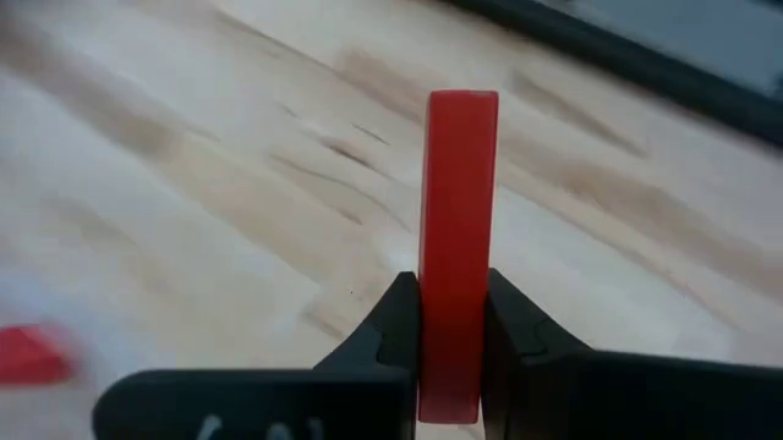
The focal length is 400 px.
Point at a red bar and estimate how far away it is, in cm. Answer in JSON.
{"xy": [458, 185], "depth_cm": 8.9}
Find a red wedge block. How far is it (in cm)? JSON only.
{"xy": [33, 364], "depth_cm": 20.7}
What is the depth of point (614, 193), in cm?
25.0
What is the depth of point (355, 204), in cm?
25.6
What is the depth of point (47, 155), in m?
0.28
